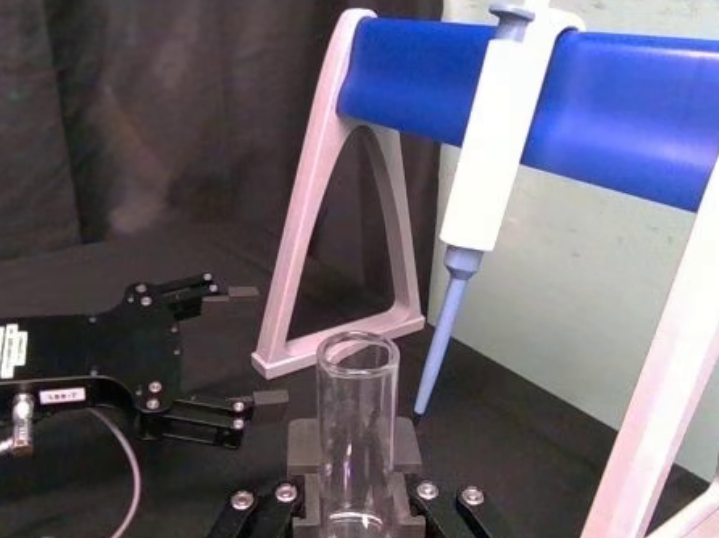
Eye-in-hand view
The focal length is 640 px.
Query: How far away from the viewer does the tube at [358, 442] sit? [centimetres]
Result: That's 14.1 centimetres.
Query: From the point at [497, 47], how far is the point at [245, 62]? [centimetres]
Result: About 50.6 centimetres apart.
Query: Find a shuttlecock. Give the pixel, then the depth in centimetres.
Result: I can't spot any shuttlecock.
